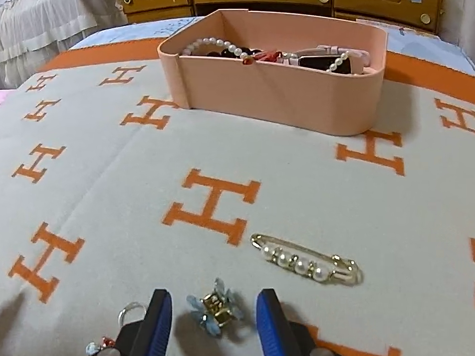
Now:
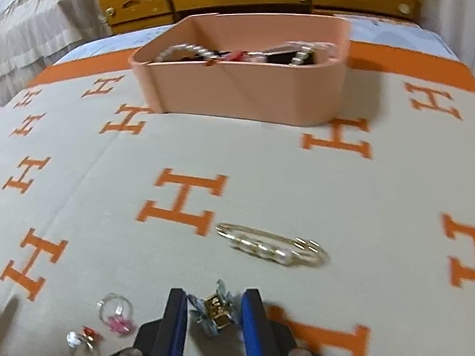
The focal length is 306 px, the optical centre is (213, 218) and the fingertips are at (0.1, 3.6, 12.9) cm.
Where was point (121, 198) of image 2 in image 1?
[144, 197]
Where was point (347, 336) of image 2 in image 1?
out of view
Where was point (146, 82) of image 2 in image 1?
[173, 75]
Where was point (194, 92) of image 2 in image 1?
[224, 90]
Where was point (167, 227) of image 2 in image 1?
[196, 233]
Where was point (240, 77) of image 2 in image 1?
[275, 78]
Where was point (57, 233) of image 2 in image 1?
[72, 230]
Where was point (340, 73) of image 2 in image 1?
[377, 84]
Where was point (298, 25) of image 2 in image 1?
[331, 29]
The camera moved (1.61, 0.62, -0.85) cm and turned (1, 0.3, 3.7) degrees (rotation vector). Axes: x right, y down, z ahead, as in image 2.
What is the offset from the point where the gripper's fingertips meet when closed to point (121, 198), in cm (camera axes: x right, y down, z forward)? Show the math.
In image 1: (144, 197)
Lens distortion: too large to triangulate
Depth ≈ 19.0 cm
Right of the camera ≈ -5.9 cm
Down from the camera ≈ -1.3 cm
Offset = (right, down, depth) - fingertips = (-5.9, -1.3, 19.0) - (0.1, 3.6, 12.9) = (-6.0, -4.9, 6.1) cm
Would closing now pinch that exact spot? no
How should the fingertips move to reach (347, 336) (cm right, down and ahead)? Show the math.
In image 1: out of view, so can't triangulate
Depth ≈ 11.2 cm
Right of the camera ≈ 5.6 cm
Down from the camera ≈ 4.9 cm
Offset = (right, down, depth) - fingertips = (5.6, 4.9, 11.2) - (0.1, 3.6, 12.9) = (5.5, 1.3, -1.7) cm
Would closing now pinch that exact spot? no
